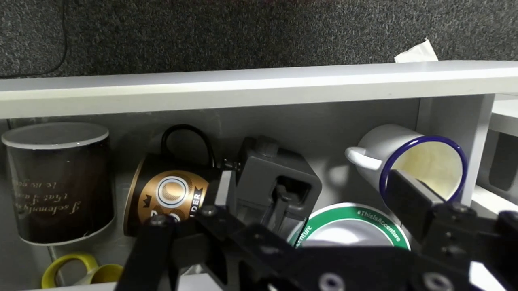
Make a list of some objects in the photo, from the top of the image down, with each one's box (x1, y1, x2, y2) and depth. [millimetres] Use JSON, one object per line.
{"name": "white paper scrap", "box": [395, 39, 438, 63], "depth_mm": 1022}
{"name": "black mug", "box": [2, 122, 115, 245], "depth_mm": 249}
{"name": "white mug with blue rim", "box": [345, 124, 467, 201], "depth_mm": 299}
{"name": "black and gold mug", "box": [123, 124, 221, 236], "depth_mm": 266}
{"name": "yellow mug", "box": [41, 252, 123, 289], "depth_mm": 327}

